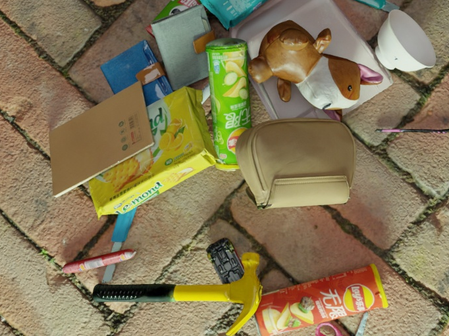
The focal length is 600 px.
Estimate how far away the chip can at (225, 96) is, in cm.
102.9
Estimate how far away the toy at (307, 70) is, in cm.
98.3
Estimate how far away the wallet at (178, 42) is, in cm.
106.7
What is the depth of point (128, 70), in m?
1.092
